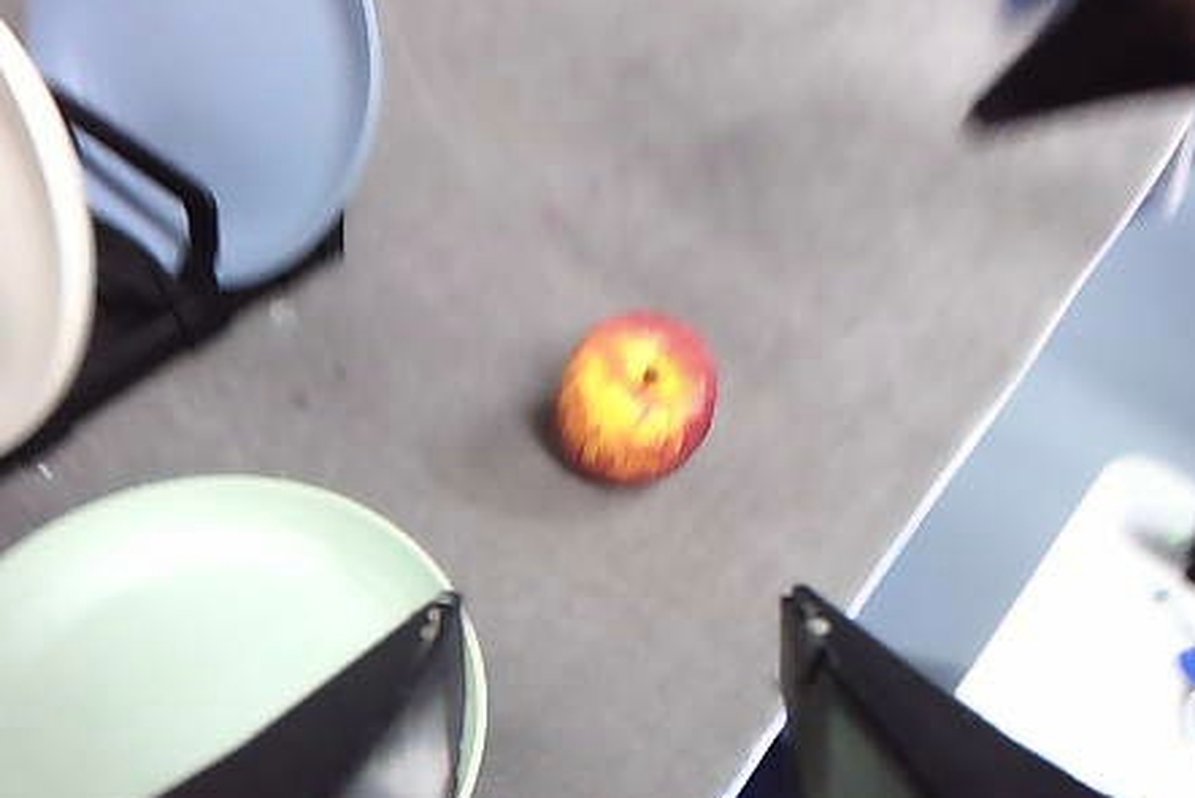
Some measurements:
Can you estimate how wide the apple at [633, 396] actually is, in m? 0.068 m
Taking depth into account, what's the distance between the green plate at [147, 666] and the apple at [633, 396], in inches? 8.6 in
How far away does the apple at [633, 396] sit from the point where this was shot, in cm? 51.9 cm
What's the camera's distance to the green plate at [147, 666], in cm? 46.8 cm
